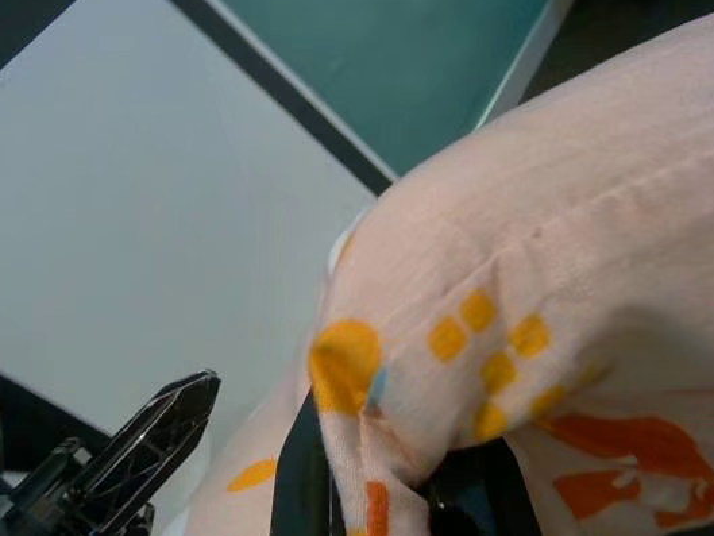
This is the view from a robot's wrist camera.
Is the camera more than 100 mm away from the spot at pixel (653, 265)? no
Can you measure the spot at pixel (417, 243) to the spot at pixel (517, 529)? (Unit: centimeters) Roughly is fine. 4 cm
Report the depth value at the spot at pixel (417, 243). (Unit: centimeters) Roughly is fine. 7 cm
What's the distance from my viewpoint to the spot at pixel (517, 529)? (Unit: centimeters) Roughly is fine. 7 cm
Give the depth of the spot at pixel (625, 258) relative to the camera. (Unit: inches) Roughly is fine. 3 in
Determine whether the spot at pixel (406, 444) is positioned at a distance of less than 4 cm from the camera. no
